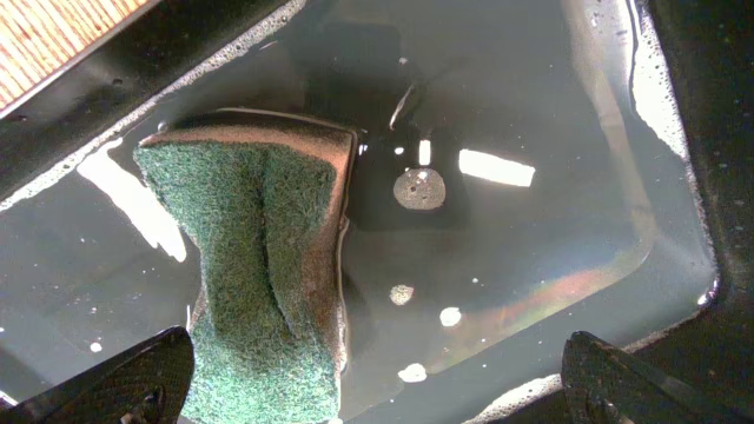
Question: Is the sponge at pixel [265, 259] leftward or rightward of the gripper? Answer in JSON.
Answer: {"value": "left"}

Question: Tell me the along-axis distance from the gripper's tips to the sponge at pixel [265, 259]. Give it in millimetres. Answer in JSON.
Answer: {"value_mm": 16}

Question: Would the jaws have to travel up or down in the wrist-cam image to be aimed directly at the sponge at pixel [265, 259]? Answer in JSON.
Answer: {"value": "up"}

